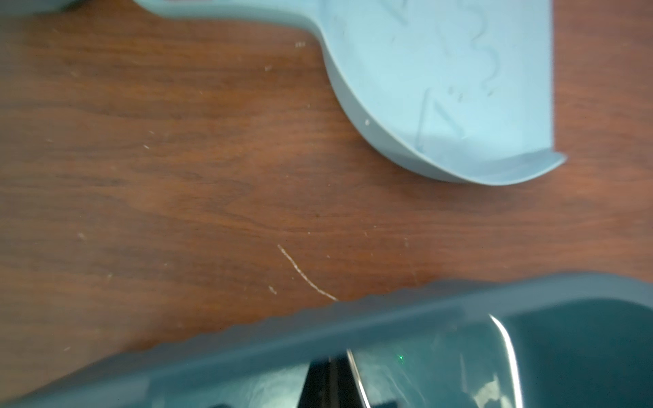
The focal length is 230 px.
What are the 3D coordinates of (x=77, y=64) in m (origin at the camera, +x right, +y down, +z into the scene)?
(-0.117, -0.067, 0.107)

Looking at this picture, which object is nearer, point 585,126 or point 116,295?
point 116,295

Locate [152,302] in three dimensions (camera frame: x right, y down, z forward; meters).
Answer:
(-0.082, 0.038, 0.108)

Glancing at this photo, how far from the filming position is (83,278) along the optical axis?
0.106 meters

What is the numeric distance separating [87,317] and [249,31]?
0.148 metres

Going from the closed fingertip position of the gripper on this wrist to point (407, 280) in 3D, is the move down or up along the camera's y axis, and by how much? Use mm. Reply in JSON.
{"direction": "up", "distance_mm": 20}

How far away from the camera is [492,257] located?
12.1 centimetres

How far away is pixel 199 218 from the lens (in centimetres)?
11.0

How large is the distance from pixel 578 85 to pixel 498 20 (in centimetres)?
5.9

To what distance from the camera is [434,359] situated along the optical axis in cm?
11.1

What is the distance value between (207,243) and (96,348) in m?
0.067

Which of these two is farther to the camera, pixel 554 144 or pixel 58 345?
pixel 554 144

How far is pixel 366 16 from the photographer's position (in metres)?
0.101

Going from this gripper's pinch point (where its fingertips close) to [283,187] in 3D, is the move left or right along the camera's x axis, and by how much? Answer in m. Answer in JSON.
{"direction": "left", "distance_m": 0.021}

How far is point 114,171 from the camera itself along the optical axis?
10.7 centimetres

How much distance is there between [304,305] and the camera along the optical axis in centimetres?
11.3

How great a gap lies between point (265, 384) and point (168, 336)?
0.051m

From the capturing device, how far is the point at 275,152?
113 mm

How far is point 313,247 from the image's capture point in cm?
11.4

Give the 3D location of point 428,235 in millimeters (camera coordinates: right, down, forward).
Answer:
(53, 9, 119)

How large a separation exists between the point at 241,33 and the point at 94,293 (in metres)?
0.135

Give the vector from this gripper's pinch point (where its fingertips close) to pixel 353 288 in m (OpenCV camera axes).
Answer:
(0.014, -0.016, 0.020)

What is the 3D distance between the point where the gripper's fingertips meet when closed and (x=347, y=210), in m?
0.058

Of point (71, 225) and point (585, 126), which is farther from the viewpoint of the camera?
point (585, 126)

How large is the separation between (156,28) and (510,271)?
0.212 metres
